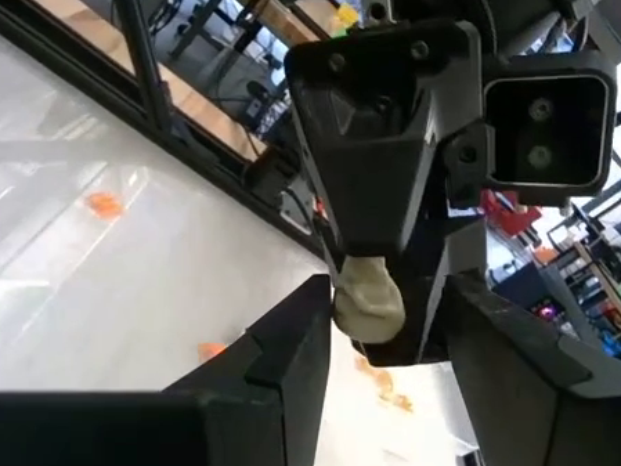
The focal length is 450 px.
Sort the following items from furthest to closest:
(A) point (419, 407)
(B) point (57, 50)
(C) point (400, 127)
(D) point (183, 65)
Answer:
(D) point (183, 65)
(A) point (419, 407)
(B) point (57, 50)
(C) point (400, 127)

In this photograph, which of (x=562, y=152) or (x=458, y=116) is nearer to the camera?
(x=458, y=116)

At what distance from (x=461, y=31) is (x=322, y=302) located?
85mm

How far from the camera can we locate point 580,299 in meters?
3.24

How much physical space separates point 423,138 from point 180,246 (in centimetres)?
38.6

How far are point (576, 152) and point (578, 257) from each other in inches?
151.78

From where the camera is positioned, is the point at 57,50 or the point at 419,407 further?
the point at 419,407

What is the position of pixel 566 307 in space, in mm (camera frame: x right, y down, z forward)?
(1852, 542, 3081)

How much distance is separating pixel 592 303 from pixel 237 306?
11.518 feet

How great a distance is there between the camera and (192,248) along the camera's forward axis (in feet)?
1.54

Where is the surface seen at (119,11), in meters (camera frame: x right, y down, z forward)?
(-0.189, -0.221, 0.463)

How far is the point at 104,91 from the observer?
51.6cm

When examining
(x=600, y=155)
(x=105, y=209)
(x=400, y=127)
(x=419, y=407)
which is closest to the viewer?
(x=400, y=127)

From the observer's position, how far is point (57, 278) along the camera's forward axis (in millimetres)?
353

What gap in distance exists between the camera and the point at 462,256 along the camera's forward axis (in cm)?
14.9

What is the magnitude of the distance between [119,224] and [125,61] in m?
0.26

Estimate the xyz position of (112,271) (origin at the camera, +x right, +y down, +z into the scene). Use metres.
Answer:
(-0.161, 0.032, 0.388)

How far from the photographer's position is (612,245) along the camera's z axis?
331.5cm

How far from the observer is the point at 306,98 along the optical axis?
131mm

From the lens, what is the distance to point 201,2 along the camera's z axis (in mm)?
2412

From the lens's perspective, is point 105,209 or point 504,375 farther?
point 105,209

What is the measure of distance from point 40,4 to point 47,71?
111 mm

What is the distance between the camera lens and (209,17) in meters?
2.44
